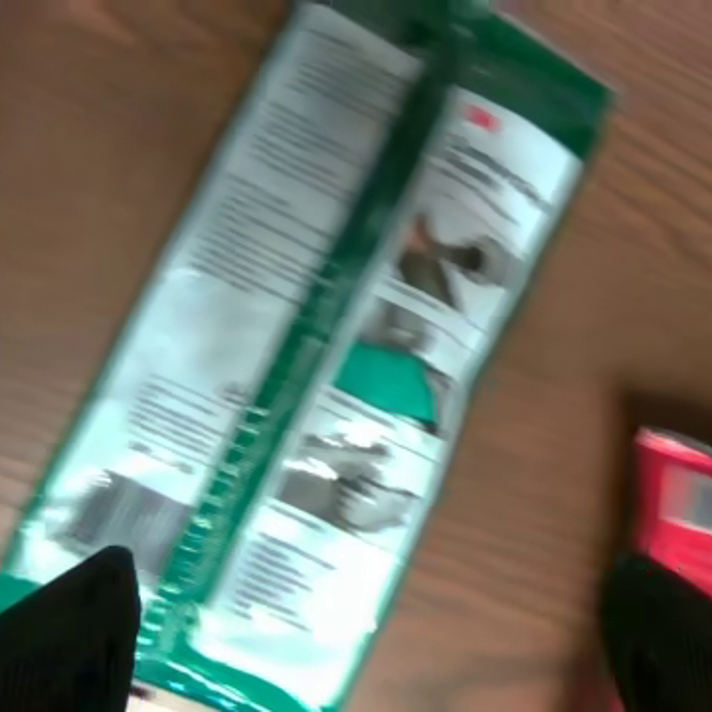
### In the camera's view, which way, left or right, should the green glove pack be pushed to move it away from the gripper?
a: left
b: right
a: left

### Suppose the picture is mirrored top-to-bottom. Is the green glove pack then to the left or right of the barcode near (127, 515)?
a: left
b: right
b: right

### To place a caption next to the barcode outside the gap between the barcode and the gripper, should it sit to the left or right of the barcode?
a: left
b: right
a: left

